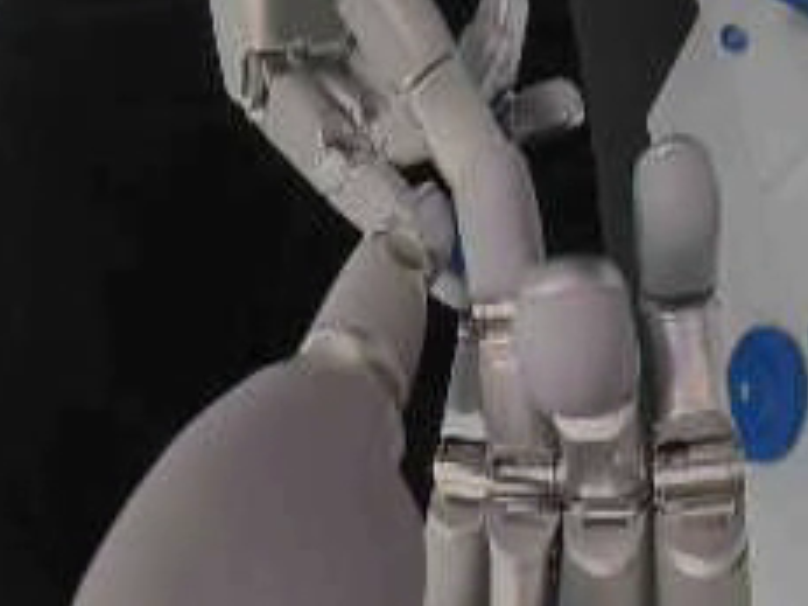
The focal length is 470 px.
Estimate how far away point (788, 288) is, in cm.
19.8
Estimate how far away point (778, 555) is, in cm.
19.2
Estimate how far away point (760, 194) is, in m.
0.218
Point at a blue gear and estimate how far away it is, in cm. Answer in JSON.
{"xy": [767, 394], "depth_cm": 19.4}
